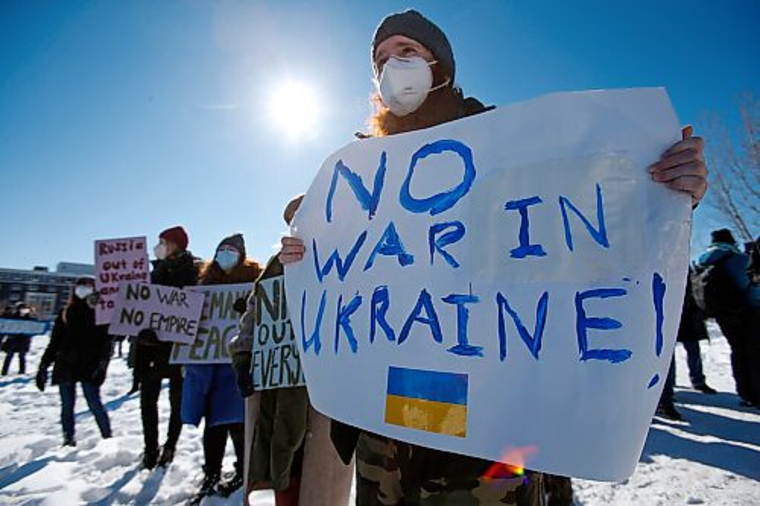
quick q: the black backpack farther from cam than the smaller protest sign @ (274, 339)?
Answer:
Yes.
Which of the person wearing face mask @ (219, 380) and the large white protest sign @ (499, 283) is at the front, depth-wise?
Answer:
The large white protest sign.
How much distance lies between the surface at (353, 306) and the large white protest sign @ (499, 283), point to point?
Answer:
0.41 m.
